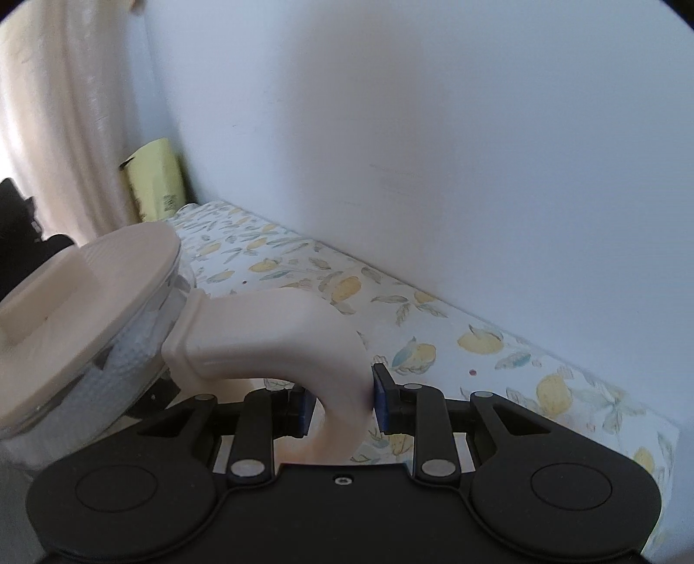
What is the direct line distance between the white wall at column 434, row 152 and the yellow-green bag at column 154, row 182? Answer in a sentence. A string stretched from the white wall at column 434, row 152 to the yellow-green bag at column 154, row 182 would measure 92.1 centimeters.
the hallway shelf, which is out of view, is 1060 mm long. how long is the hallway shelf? the hallway shelf is 1060 mm long.
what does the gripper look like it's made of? black plastic
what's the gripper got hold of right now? a curved cream-colored handle
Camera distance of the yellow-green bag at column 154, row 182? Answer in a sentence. The yellow-green bag at column 154, row 182 lies at roughly 84.7 centimeters from the camera.
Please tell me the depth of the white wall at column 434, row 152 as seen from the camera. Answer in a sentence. The range from the camera to the white wall at column 434, row 152 is 25.5 centimeters.
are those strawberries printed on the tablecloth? no, the fruits printed on it are yellow lemons.
